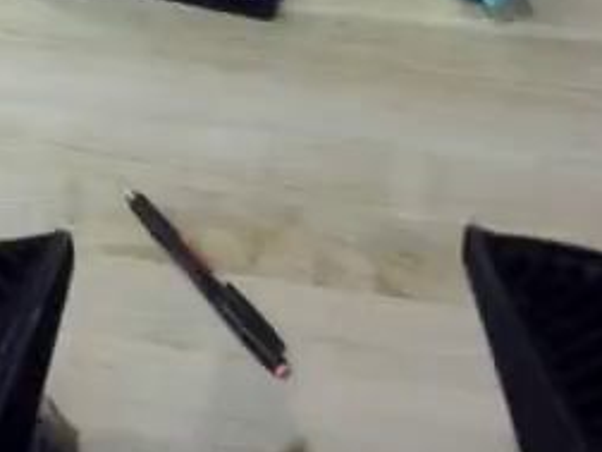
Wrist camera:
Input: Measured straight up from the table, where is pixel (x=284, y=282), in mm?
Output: 0 millimetres
